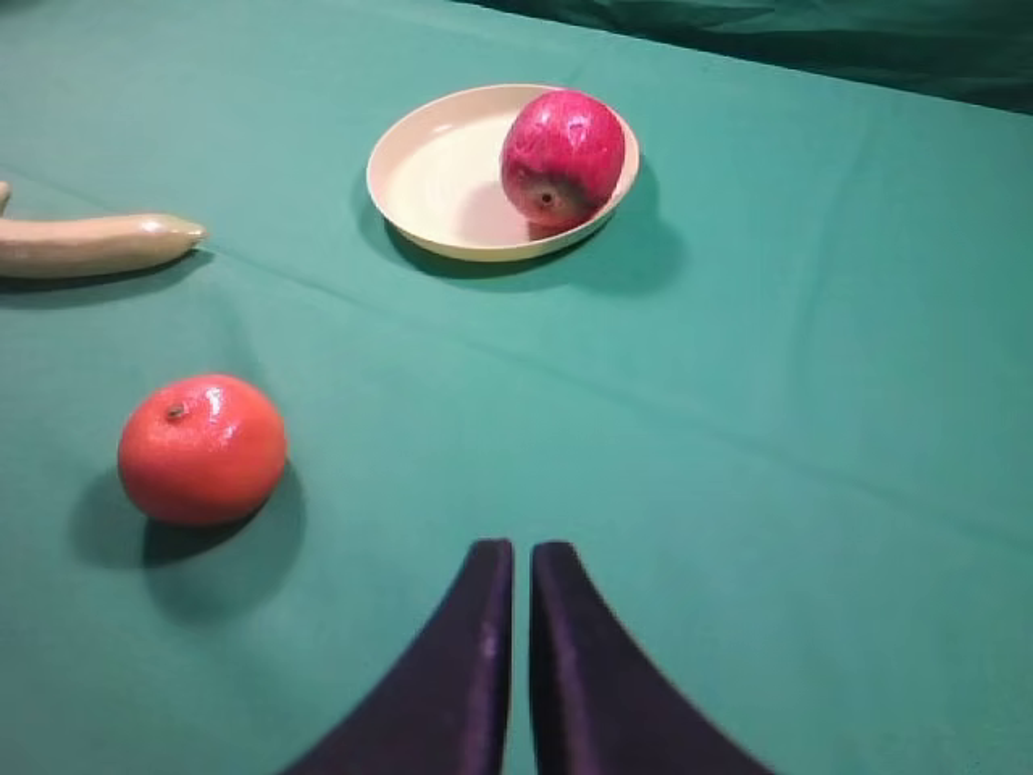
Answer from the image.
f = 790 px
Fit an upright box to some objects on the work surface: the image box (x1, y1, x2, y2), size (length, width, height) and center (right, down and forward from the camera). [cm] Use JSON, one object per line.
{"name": "red tomato", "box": [118, 375, 287, 526], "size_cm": [7.0, 6.0, 5.7], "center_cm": [-14.6, 3.6, 38.7]}

